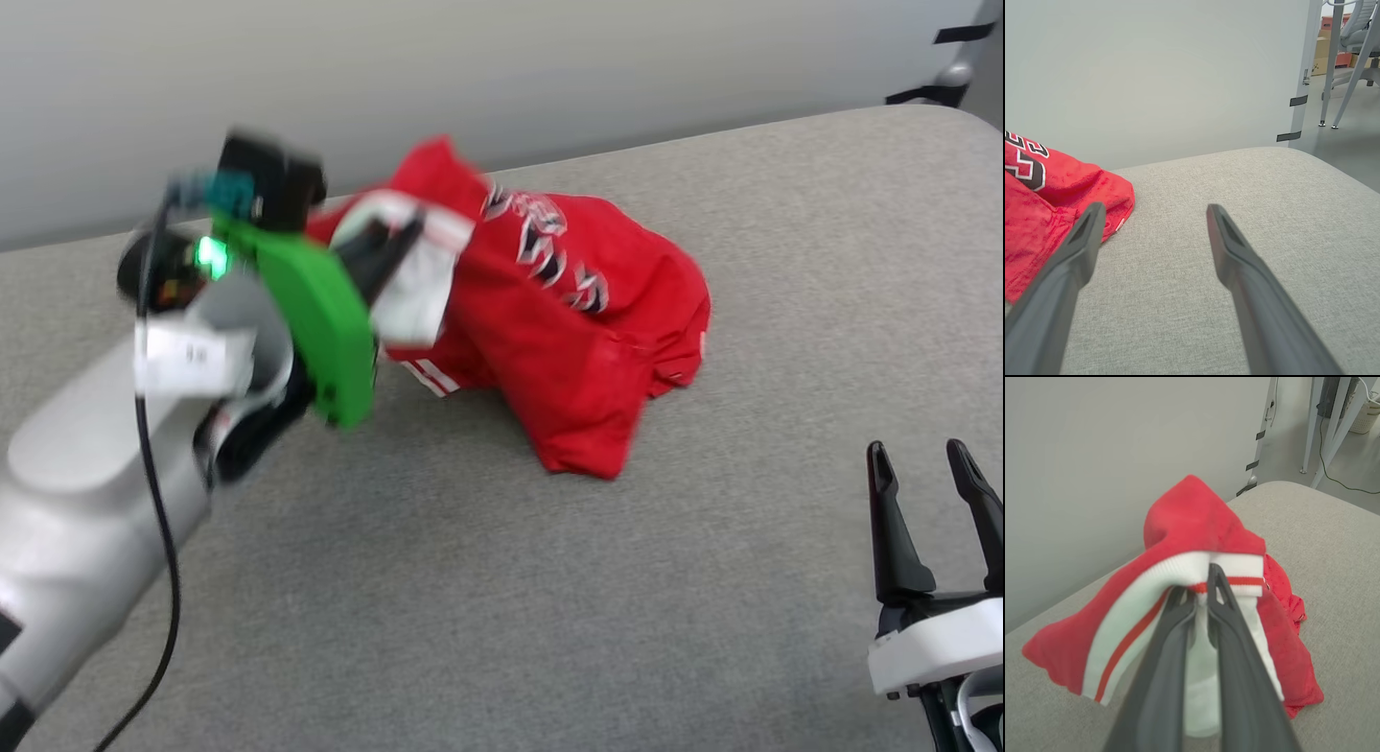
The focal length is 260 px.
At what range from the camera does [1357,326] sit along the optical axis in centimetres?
21.2

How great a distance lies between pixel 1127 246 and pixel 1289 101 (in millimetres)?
604

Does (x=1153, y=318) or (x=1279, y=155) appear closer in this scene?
(x=1153, y=318)

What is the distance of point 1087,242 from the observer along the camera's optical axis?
8.0 centimetres

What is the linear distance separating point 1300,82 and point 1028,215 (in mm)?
687

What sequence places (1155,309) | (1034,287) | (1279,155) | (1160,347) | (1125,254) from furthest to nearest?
(1279,155)
(1125,254)
(1155,309)
(1160,347)
(1034,287)

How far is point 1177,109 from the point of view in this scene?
2.110ft

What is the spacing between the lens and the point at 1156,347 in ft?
0.622

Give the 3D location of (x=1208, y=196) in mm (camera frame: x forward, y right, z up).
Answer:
(359, 21, -12)

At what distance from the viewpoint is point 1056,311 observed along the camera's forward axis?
2.33 inches

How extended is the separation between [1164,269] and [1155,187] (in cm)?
16.0

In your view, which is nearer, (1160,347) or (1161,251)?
(1160,347)

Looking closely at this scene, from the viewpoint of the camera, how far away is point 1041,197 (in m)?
0.256

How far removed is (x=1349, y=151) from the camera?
146.9cm

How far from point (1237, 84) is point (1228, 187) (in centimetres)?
37.2

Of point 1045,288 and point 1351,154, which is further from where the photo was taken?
point 1351,154

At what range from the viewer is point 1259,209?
33.2 cm

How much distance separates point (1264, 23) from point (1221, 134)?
263mm

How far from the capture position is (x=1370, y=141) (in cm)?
153.6

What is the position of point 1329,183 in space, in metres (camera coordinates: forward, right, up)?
(0.394, 0.189, 0.006)

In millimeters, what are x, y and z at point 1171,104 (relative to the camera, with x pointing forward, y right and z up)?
(634, -51, 205)

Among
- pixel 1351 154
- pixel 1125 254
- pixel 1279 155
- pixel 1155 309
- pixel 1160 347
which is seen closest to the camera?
pixel 1160 347

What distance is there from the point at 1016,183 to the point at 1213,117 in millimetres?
534
